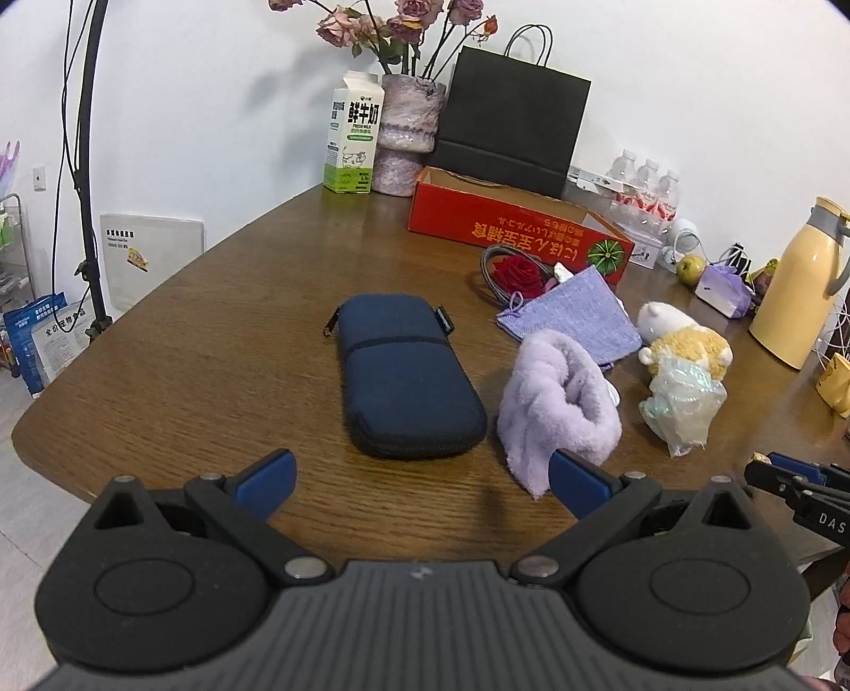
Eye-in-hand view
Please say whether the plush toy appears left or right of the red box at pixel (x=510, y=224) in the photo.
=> right
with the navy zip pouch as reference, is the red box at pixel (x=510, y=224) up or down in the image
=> up
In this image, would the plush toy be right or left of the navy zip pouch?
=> right
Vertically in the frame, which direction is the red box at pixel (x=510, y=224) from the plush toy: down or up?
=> up
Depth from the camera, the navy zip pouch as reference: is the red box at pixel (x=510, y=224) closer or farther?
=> farther
